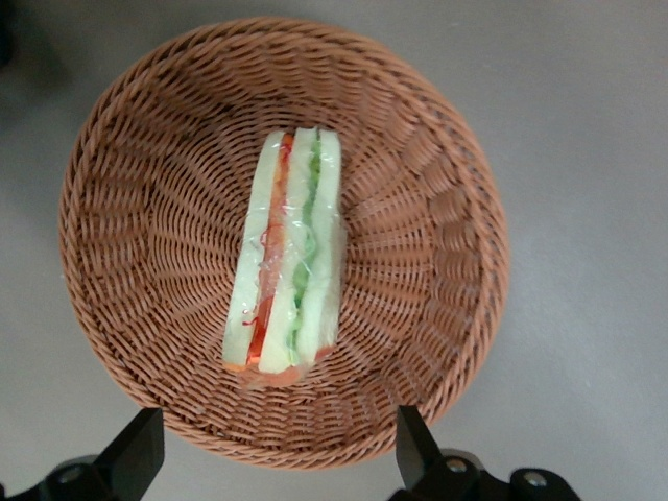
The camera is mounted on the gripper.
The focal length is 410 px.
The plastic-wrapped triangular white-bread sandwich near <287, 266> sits 205 mm from the camera.
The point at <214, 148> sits 285 mm from the camera.
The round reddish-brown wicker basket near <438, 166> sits 243 mm from the camera.
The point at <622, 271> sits 276 mm from the camera.
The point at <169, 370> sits 310 mm from the camera.
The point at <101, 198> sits 277 mm from the camera.
